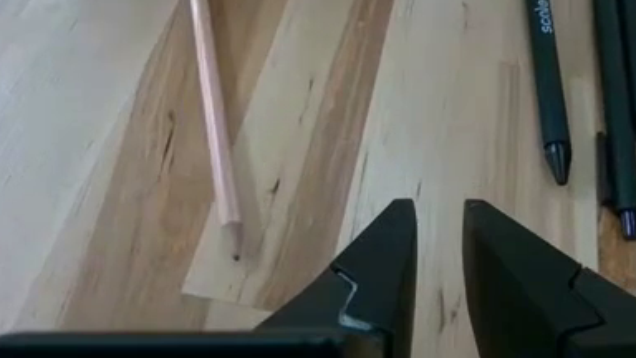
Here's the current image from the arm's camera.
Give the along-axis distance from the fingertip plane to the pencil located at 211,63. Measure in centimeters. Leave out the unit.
10.6

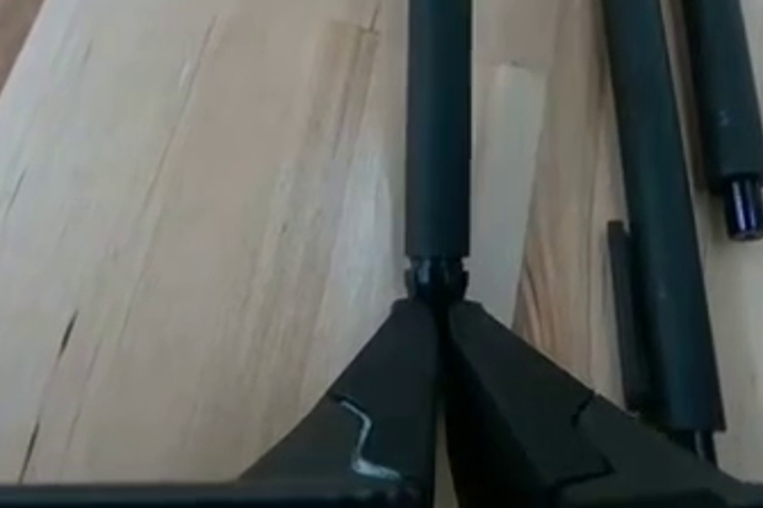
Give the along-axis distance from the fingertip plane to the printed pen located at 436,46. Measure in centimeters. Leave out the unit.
2.0

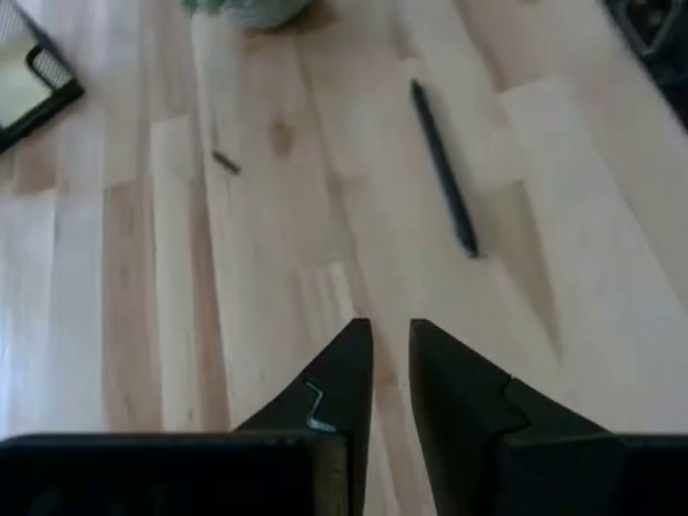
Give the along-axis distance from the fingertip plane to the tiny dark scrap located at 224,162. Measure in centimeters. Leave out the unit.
25.8

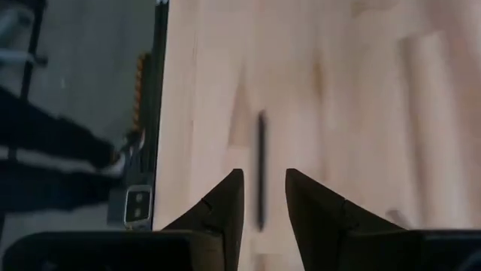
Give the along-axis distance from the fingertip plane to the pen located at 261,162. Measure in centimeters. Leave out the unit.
18.2

